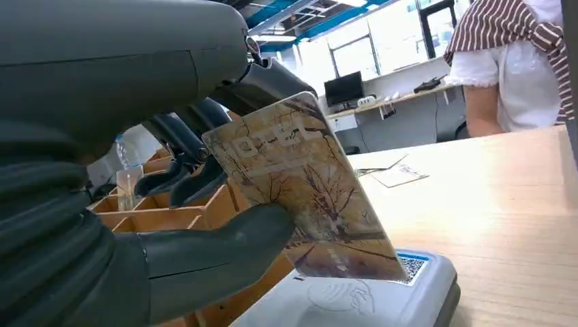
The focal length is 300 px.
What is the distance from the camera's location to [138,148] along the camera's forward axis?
1.117m
